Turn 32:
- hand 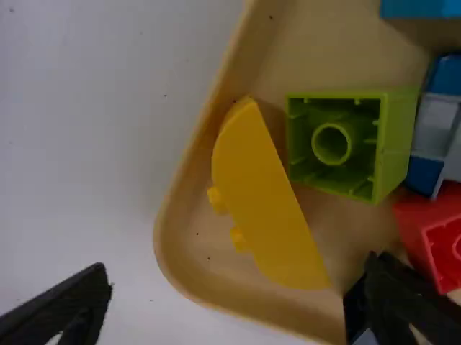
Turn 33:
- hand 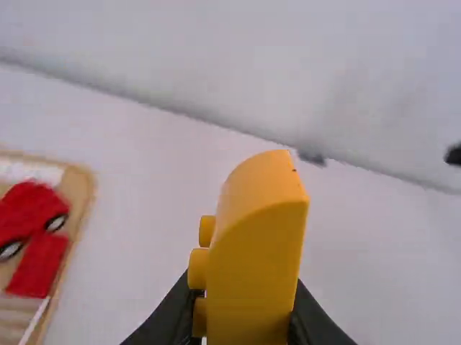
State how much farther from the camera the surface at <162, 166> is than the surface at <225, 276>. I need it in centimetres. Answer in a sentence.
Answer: The distance from the camera to the surface at <162, 166> exceeds that to the surface at <225, 276> by 36.1cm.
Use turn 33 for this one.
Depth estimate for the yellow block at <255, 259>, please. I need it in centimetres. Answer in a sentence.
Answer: The image puts the yellow block at <255, 259> at a depth of 6.6cm.
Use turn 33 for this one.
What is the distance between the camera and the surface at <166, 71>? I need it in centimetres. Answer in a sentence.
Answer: The depth of the surface at <166, 71> is 48.6cm.
